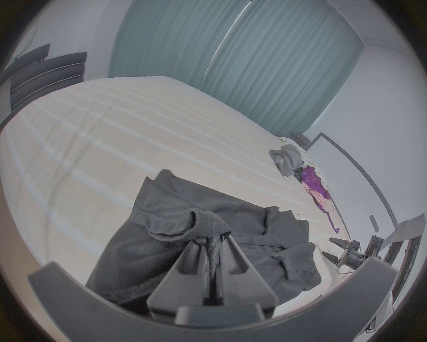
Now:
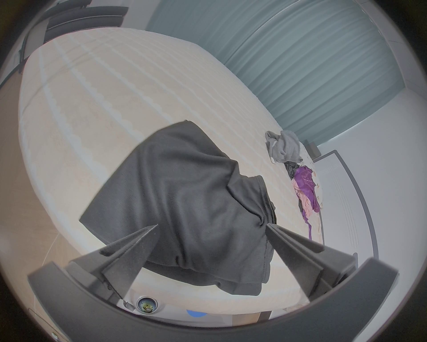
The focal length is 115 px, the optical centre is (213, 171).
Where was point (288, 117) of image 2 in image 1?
[271, 117]
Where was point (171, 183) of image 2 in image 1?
[264, 254]
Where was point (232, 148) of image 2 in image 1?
[266, 192]
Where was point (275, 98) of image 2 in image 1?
[254, 104]
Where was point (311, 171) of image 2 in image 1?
[313, 168]
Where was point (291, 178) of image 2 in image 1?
[301, 181]
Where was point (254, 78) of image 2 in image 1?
[230, 92]
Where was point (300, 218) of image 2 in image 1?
[319, 211]
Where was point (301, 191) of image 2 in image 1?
[312, 189]
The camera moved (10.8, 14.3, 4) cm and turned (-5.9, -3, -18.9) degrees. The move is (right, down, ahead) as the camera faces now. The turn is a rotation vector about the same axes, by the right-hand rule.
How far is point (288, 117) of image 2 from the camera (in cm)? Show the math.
Match in image 1: (271, 117)
Lens distortion: too large to triangulate
Depth by eye ≈ 129.5 cm
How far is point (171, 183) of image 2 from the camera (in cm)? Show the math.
Match in image 1: (264, 254)
Lens distortion: too large to triangulate
Depth by eye ≈ 14.6 cm
